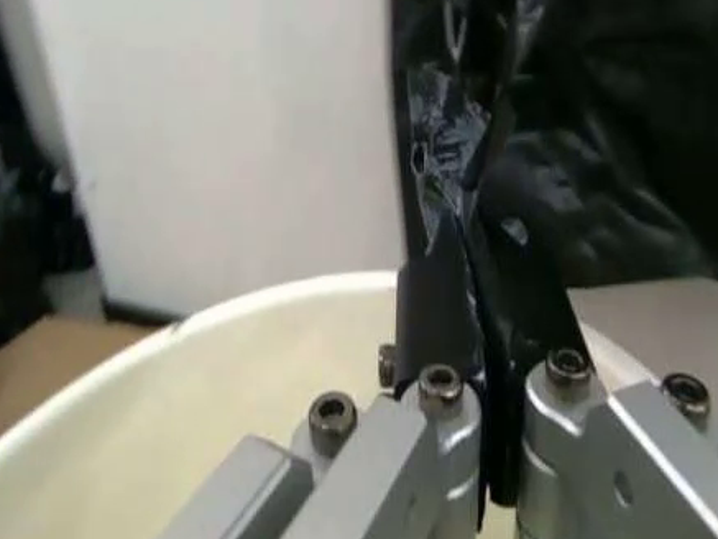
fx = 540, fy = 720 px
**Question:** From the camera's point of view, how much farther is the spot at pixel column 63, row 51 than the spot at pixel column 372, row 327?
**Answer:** 47.8 cm

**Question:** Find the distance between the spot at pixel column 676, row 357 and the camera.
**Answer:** 42.7 cm

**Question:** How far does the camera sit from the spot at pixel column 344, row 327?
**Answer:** 27.1 cm

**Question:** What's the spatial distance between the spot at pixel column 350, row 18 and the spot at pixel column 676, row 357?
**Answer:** 36.5 cm

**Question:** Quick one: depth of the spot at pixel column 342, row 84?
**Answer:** 52.4 cm

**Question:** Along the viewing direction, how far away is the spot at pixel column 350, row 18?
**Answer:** 49.5 cm

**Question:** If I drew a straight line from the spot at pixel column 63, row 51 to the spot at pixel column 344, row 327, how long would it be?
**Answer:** 66.0 cm

